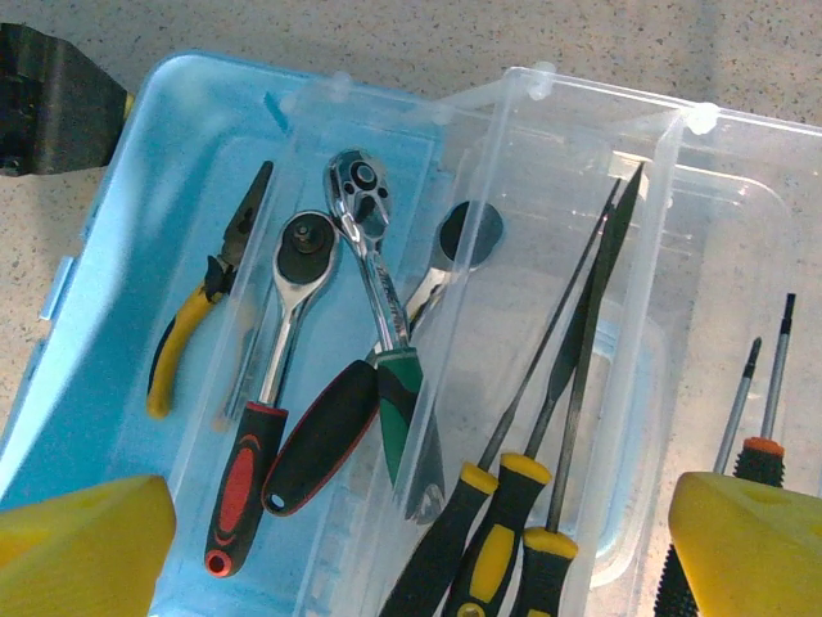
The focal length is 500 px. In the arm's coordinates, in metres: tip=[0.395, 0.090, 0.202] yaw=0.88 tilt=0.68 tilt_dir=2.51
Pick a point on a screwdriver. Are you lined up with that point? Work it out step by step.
Screwdriver: at (429, 571)
Going straight down, the gripper lands at: (432, 463)
Offset right in the picture ≈ -0.001 m
Offset up in the picture ≈ -0.030 m
Picture right, in the arm's axes = (cos(yaw), sin(yaw)) = (cos(0.88), sin(0.88)) = (0.637, 0.771)
Picture up, in the arm's axes = (-sin(yaw), cos(yaw)) = (-0.771, 0.637)
Move = offset right × picture right + offset up × picture up = -0.001 × (0.637, 0.771) + (-0.030) × (-0.771, 0.637) = (0.022, -0.020) m
New position = tip + move = (0.395, 0.090) + (0.022, -0.020) = (0.417, 0.070) m
Distance to move = √(0.022² + (-0.020)²) = 0.030 m
Lined up (within 0.02 m)? 0.030 ≥ 0.02, so no
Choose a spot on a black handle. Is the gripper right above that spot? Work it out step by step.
Black handle: at (238, 507)
Going straight down, the gripper lands at: (432, 463)
Offset right in the picture ≈ -0.075 m
Offset up in the picture ≈ -0.016 m
Picture right, in the arm's axes = (cos(yaw), sin(yaw)) = (cos(0.88), sin(0.88)) = (0.637, 0.771)
Picture up, in the arm's axes = (-sin(yaw), cos(yaw)) = (-0.771, 0.637)
Move = offset right × picture right + offset up × picture up = -0.075 × (0.637, 0.771) + (-0.016) × (-0.771, 0.637) = (-0.035, -0.068) m
New position = tip + move = (0.395, 0.090) + (-0.035, -0.068) = (0.360, 0.022) m
Distance to move = √((-0.035)² + (-0.068)²) = 0.076 m
Lined up (within 0.02 m)? 0.076 ≥ 0.02, so no
